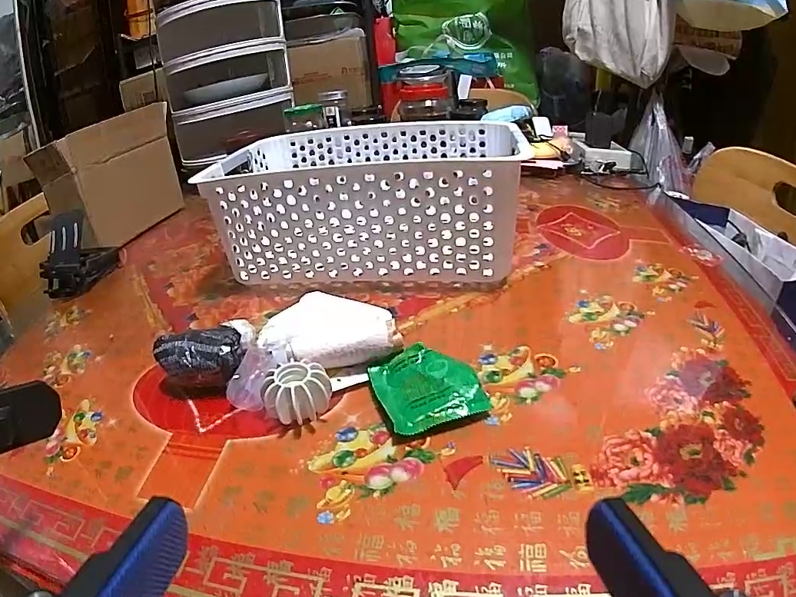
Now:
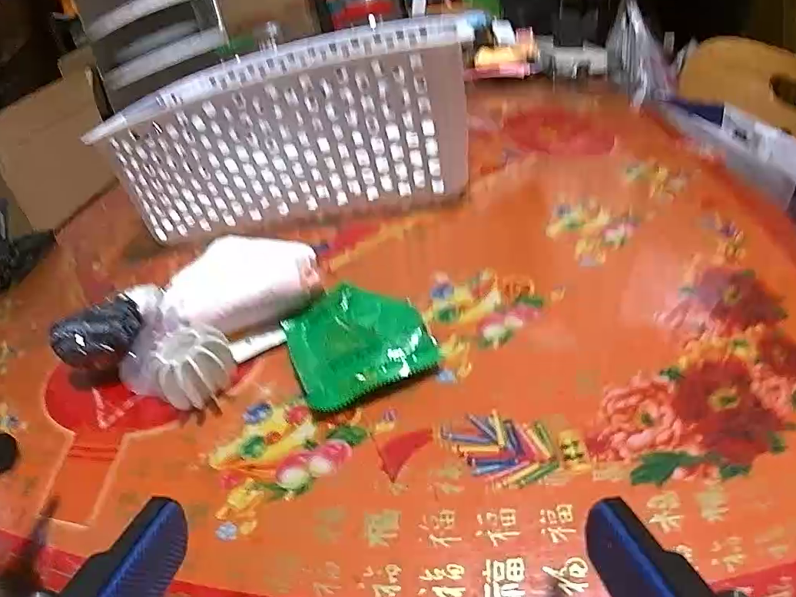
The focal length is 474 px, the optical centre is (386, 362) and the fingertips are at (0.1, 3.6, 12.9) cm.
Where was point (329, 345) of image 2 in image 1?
[407, 389]
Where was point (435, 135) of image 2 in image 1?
[492, 232]
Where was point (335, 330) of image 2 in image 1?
[413, 378]
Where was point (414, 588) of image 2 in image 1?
[471, 560]
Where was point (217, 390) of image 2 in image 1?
[315, 413]
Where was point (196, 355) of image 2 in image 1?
[308, 383]
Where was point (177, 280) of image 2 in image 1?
[273, 320]
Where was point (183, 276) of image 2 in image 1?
[279, 318]
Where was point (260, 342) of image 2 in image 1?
[347, 380]
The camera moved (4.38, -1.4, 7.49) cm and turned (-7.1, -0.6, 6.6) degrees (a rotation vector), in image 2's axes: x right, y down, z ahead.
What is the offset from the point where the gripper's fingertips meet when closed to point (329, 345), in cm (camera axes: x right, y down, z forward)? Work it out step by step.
In image 1: (407, 389)
Lens distortion: small
With the camera's turn undone = (407, 389) rotated by (7.1, 0.6, -6.6) degrees = (412, 327)
Disparity in x = 412 - 329 = 83 px
Pixels from centre = 412 - 386 = 26 px
Depth = (focal length * move right - pixels from centre * move ahead) / disparity = (474 * 4.38 - 26 * 7.49) / 83 = (2076.12 - 194.74) / 83 = 1881.38 / 83 = 22.7 cm
Right of the camera = (x - centre x) * depth / focal length = (329 - 386) * 22.7 / 474 = -2.7 cm
Down from the camera = (y - centre y) * depth / focal length = (345 - 362) * 22.7 / 474 = -0.8 cm
From the fingertips = (right, down, depth) - fingertips = (-2.7, -0.8, 22.7) - (0.1, 3.6, 12.9) = (-2.8, -4.4, 9.8) cm
Would closing now pinch that exact spot? no
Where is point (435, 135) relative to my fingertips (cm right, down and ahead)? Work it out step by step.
In image 1: (492, 232)
Lens distortion: large, but it mostly cancels out here
With the camera's turn undone = (492, 232) rotated by (7.1, 0.6, -6.6) degrees = (482, 154)
Disparity in x = 482 - 435 = 47 px
Pixels from centre = 482 - 386 = 96 px
Depth = (focal length * move right - pixels from centre * move ahead) / disparity = (474 * 4.38 - 96 * 7.49) / 47 = (2076.12 - 719.04) / 47 = 1357.08 / 47 = 28.9 cm
Right of the camera: about 3.3 cm
Down from the camera: about -15.1 cm
From the fingertips = (right, down, depth) - fingertips = (3.3, -15.1, 28.9) - (0.1, 3.6, 12.9) = (3.2, -18.7, 16.0) cm
Would closing now pinch that exact spot? no
